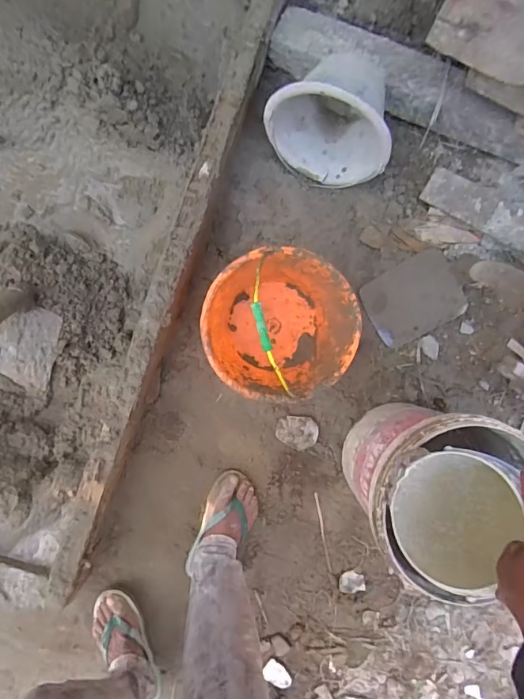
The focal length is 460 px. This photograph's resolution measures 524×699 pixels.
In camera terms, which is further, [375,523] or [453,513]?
[375,523]

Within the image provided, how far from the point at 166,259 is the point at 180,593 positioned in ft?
2.551

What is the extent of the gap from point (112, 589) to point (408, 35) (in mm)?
1463

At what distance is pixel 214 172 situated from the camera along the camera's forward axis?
941 millimetres

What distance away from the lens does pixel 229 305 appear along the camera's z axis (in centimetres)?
103.5

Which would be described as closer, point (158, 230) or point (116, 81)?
point (116, 81)

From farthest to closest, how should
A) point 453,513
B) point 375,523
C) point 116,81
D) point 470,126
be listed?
1. point 470,126
2. point 116,81
3. point 375,523
4. point 453,513

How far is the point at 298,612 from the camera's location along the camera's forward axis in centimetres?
111.8

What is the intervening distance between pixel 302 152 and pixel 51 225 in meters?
0.598

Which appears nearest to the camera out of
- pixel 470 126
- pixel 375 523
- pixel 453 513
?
pixel 453 513

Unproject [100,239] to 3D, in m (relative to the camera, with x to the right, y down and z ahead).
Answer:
(-0.368, -0.251, 1.051)

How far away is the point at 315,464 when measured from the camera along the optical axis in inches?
43.77

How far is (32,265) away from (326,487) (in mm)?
845

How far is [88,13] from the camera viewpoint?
3.316 ft

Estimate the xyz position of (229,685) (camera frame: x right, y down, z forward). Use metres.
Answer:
(-0.044, 0.452, 0.618)

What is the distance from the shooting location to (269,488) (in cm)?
110.4

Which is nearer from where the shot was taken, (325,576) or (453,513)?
(453,513)

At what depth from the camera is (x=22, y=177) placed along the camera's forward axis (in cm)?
103.3

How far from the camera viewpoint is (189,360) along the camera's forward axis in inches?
41.59

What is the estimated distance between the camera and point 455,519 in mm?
641

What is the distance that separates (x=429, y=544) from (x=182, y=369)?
626 millimetres

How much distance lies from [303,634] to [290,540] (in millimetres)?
228

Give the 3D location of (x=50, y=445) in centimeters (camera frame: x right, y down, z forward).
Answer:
(-46.4, 21.1, 100.8)
